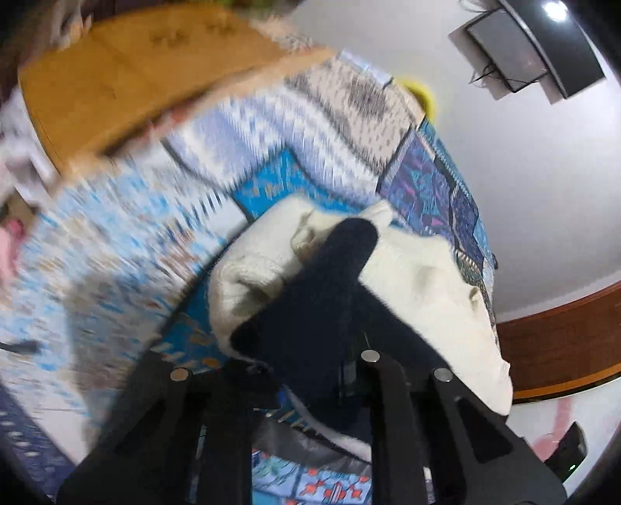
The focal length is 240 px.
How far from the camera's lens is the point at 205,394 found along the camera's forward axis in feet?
0.209

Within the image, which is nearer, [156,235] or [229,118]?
[156,235]

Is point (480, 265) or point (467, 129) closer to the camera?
point (480, 265)

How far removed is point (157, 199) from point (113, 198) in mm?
34

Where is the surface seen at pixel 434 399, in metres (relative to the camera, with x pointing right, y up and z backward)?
(0.041, -0.049, -0.060)

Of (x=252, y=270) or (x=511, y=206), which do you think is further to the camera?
(x=511, y=206)

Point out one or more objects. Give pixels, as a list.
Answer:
- orange-brown board (117, 78)

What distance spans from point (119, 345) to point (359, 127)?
43.6cm

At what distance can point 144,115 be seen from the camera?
196 millimetres

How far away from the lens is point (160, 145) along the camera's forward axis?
0.170m

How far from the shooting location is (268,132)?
24.7 centimetres

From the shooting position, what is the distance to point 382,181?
1.178 feet

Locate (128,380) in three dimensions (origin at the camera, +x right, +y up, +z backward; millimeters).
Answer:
(-113, -80, -98)

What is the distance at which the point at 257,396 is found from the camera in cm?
6.8

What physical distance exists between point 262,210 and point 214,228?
6.8 centimetres

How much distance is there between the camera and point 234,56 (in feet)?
0.988

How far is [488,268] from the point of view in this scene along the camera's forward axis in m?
0.550

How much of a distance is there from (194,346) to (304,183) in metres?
0.213
